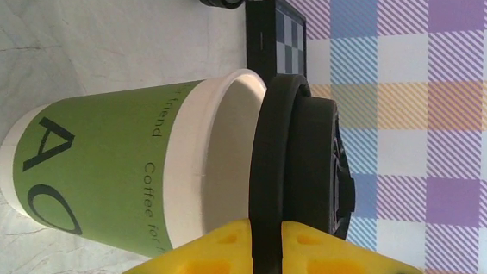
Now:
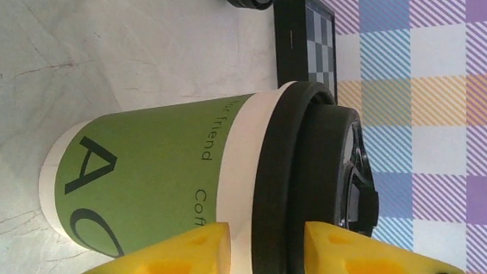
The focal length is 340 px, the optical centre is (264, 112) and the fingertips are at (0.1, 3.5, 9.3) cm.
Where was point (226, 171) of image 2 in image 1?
[173, 145]
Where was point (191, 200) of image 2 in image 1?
[142, 172]
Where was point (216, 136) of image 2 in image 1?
[167, 115]
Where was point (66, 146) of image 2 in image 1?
[26, 126]
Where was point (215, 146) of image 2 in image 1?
[165, 124]
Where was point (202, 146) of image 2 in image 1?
[153, 123]
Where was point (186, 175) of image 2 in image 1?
[137, 151]
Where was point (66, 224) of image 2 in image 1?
[24, 200]
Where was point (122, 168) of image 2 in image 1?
[79, 145]
